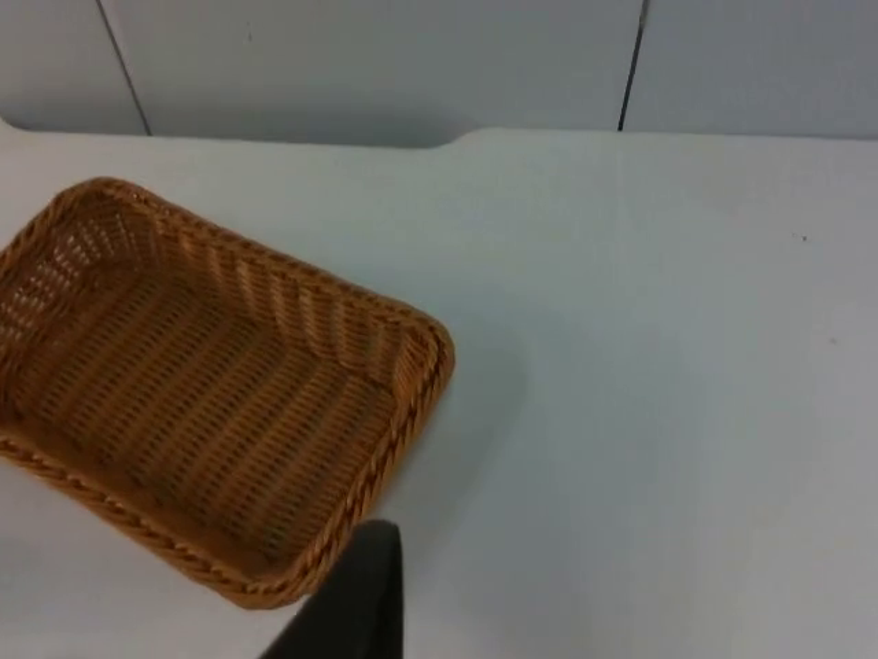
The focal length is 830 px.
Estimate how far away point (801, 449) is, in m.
0.521
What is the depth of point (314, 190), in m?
0.659
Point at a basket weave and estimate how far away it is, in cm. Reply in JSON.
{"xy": [224, 397], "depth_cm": 53.0}
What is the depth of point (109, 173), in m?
0.671
